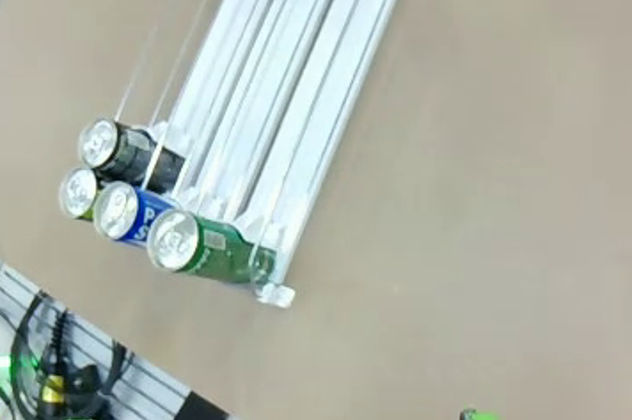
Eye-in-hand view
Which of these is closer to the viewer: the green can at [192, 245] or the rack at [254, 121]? the green can
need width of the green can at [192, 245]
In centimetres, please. 4.8 cm
